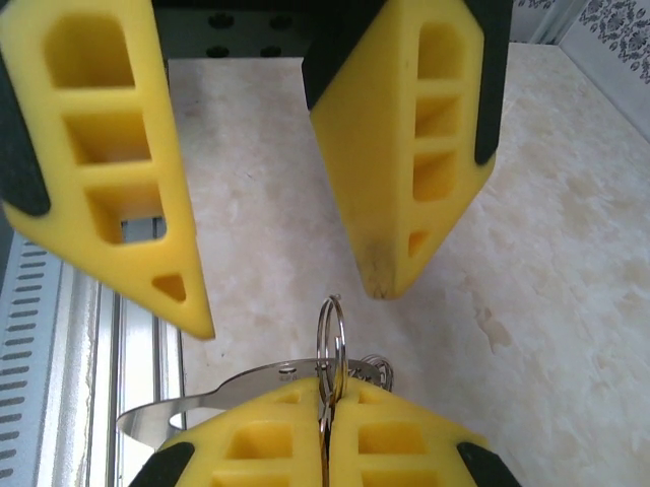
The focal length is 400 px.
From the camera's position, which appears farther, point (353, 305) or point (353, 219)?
point (353, 305)

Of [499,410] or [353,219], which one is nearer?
[353,219]

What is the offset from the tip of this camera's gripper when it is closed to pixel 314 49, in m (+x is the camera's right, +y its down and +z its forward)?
(-0.004, -0.093, 0.021)

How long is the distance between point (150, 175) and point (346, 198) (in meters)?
0.054

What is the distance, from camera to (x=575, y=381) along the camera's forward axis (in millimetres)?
360

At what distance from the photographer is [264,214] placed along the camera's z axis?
15.68 inches

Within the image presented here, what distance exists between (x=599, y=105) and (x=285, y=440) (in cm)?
79.8

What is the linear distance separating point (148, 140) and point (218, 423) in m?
0.049

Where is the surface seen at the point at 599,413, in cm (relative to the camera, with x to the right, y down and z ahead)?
(24.1, 14.5, 34.6)

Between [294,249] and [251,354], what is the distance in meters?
0.109

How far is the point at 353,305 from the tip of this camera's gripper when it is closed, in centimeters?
26.8

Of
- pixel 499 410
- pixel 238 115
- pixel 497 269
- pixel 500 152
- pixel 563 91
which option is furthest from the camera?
pixel 563 91

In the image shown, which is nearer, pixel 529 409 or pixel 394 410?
pixel 394 410

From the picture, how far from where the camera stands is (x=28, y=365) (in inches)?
11.13

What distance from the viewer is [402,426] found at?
0.231ft

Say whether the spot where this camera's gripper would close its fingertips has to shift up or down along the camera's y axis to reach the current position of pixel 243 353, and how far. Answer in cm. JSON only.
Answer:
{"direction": "down", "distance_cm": 4.9}

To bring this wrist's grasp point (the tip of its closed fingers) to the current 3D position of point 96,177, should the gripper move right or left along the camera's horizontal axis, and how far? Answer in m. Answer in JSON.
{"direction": "left", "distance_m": 0.036}

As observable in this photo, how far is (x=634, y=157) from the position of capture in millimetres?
588

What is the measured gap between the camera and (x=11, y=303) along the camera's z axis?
304mm

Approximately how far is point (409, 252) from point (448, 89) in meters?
0.034

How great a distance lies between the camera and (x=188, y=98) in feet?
1.547

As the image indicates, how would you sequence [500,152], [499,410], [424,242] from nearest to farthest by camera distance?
[424,242] → [499,410] → [500,152]

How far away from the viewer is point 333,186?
11.3 cm

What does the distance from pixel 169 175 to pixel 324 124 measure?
6.0 cm

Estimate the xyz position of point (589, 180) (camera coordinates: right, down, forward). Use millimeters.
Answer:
(358, -92, 535)

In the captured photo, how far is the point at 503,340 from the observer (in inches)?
14.55

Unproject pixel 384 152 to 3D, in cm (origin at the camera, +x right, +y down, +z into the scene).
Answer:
(1.2, -2.0, 8.4)
